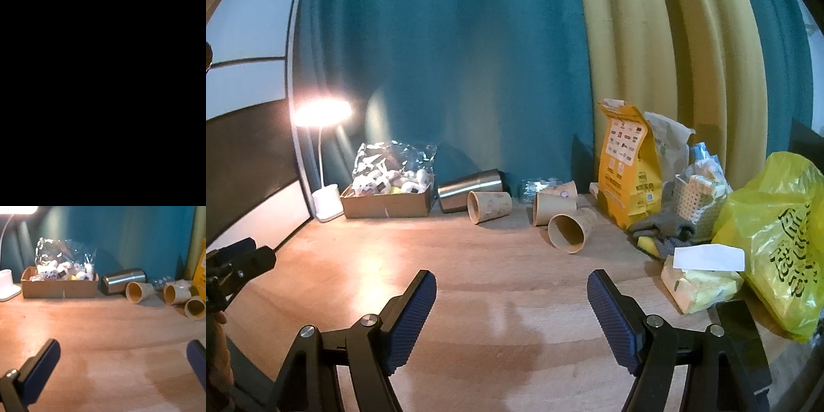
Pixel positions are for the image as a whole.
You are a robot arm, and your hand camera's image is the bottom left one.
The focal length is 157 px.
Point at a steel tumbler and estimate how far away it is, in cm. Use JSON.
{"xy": [123, 280], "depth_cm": 54.2}
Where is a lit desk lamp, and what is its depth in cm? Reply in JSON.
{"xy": [3, 283], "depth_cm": 41.4}
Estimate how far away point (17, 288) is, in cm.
46.4
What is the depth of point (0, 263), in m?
0.429
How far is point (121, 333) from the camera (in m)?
0.383
